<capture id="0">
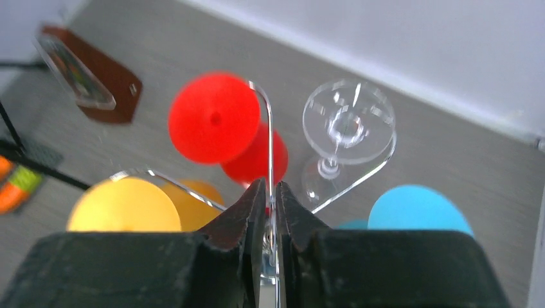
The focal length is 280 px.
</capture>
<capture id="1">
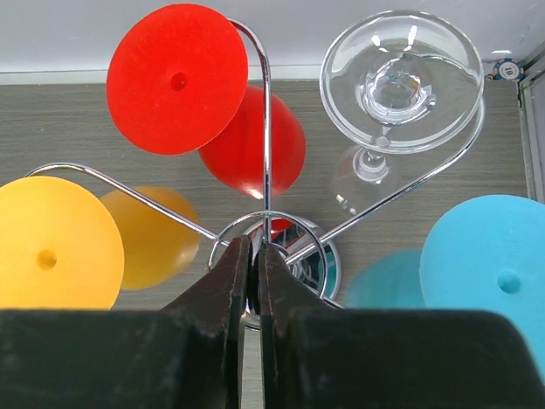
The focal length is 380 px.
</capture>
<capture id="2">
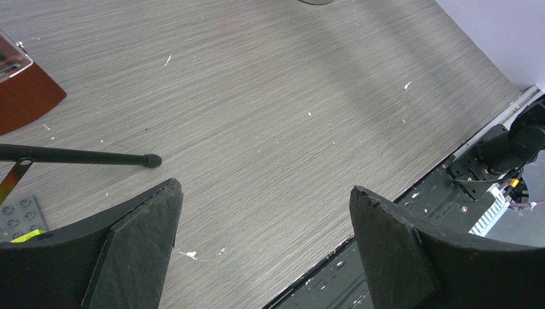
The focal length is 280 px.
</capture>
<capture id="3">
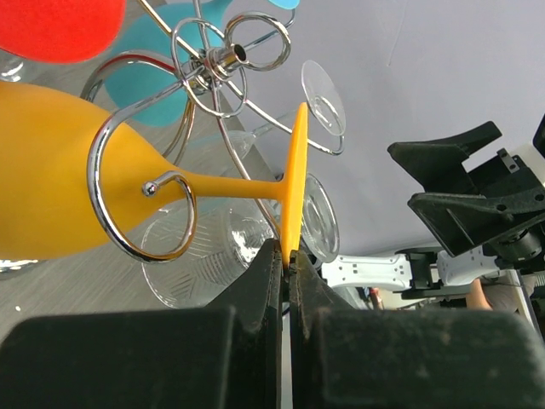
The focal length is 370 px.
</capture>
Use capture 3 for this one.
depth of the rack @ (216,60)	0.201 meters
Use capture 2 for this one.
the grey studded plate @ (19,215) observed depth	0.301 meters
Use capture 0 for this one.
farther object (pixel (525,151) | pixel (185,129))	pixel (525,151)
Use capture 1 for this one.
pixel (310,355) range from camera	0.032 meters
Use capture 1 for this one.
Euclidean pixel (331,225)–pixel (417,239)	0.114 meters
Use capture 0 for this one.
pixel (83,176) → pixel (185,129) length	0.436 meters
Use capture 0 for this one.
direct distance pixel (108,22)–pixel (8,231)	0.482 meters
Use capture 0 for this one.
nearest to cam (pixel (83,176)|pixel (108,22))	pixel (83,176)
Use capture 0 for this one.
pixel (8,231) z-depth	0.495 meters
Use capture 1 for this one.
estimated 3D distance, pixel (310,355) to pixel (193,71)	0.167 meters
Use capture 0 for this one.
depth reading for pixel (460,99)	0.607 meters
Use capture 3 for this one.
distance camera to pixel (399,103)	0.691 meters
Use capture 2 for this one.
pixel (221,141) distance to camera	0.403 meters
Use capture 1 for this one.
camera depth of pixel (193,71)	0.176 meters
